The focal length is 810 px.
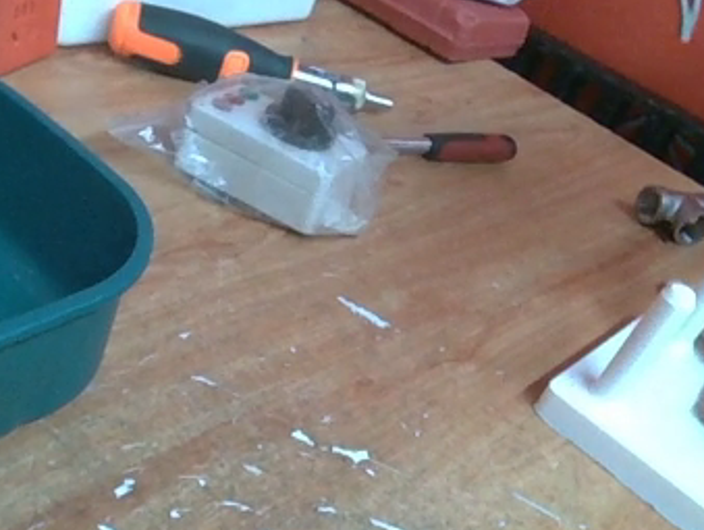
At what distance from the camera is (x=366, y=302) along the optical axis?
15.28 inches

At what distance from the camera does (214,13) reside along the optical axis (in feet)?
1.883

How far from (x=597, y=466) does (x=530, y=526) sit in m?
0.056

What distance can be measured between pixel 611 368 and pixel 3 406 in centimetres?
24.9

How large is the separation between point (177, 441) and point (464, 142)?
1.044 ft

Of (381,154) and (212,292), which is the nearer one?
(212,292)

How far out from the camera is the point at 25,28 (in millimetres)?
446

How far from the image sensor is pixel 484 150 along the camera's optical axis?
1.780 feet

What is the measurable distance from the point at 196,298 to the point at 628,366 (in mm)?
185

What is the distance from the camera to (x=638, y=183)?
61.0 cm

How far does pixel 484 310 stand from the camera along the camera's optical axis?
1.359ft

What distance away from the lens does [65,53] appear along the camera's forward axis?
49.4cm

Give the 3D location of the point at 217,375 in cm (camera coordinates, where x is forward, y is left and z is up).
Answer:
(31.5, 5.3, -4.3)

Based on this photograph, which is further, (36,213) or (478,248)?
(478,248)

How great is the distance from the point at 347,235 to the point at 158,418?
173 mm

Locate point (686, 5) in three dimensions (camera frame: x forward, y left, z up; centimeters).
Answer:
(71.5, -27.0, 21.0)

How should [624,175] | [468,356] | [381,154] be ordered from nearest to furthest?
[468,356] < [381,154] < [624,175]

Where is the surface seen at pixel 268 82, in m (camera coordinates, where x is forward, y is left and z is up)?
(0.429, 0.044, 0.095)

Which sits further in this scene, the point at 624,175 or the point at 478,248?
the point at 624,175

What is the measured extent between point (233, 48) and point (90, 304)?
0.313 meters

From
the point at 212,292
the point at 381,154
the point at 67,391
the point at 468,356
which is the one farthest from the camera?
the point at 381,154

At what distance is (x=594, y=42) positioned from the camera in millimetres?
771

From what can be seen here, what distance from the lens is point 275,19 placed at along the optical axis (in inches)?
24.85
